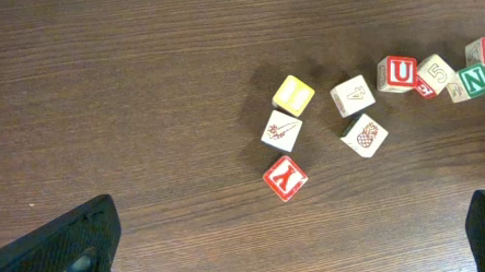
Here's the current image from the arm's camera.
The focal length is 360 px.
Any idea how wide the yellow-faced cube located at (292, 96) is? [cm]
3 cm
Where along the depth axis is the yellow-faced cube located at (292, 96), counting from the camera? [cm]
34 cm
